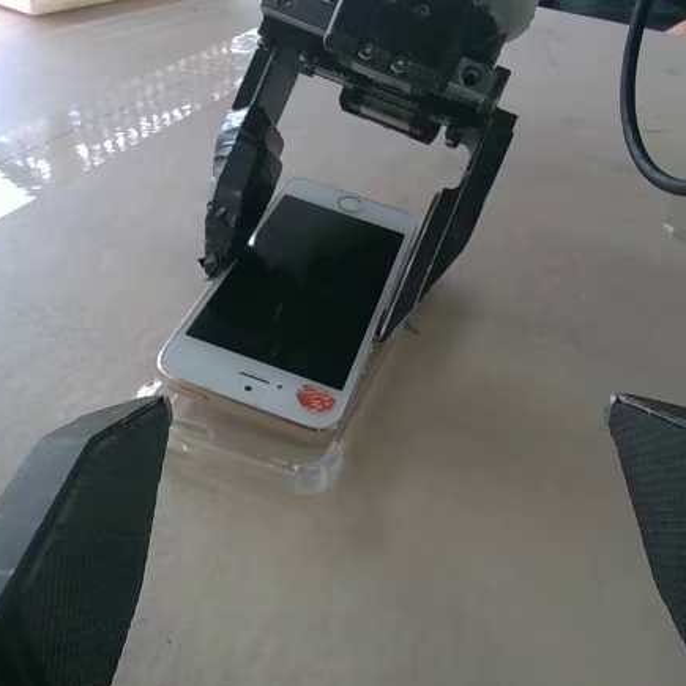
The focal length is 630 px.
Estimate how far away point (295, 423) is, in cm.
17.0
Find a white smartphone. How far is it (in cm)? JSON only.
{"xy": [275, 339], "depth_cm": 19.1}
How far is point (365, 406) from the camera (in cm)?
19.5
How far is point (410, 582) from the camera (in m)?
0.149
